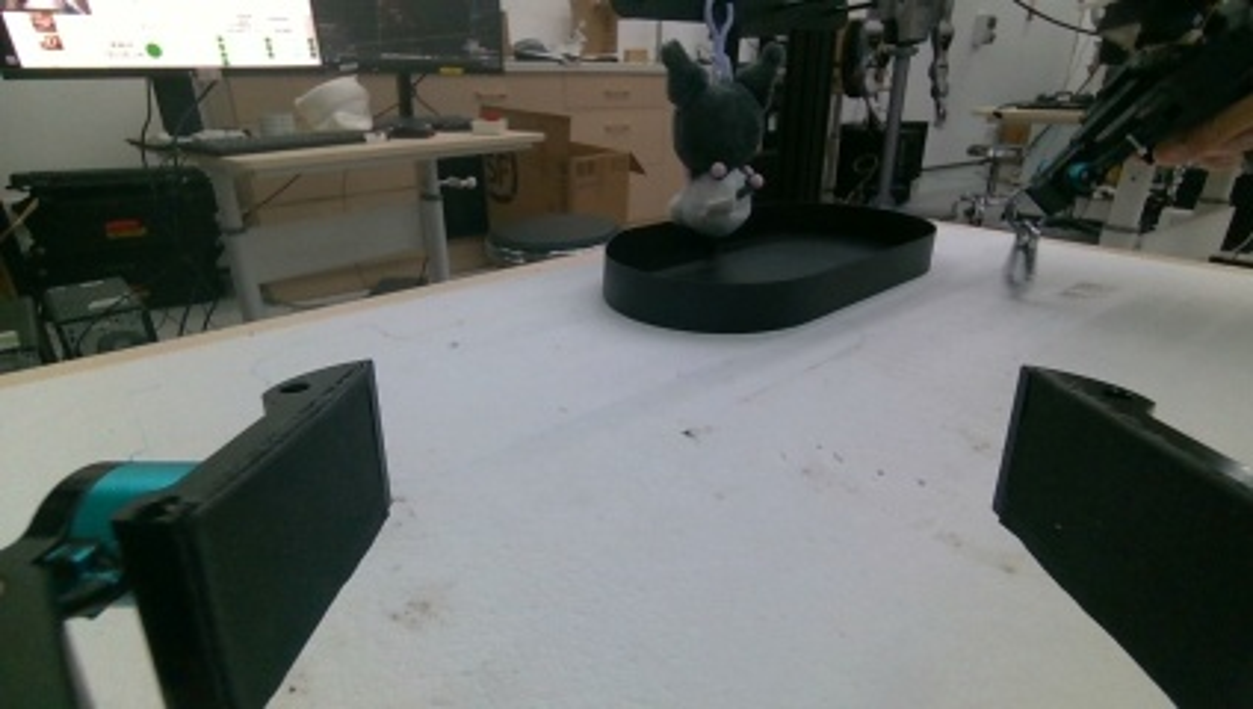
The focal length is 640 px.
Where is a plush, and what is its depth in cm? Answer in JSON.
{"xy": [719, 101], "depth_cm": 43.5}
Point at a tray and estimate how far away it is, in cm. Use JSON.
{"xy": [672, 293], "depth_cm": 36.5}
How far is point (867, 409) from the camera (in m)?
0.283
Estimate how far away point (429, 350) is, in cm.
34.5
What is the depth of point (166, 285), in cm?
217.4
